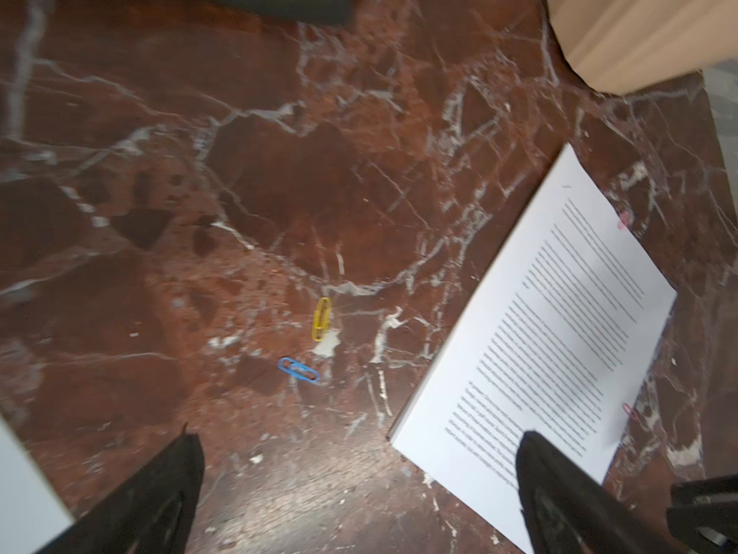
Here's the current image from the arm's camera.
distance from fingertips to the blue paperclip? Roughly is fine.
about 12 cm
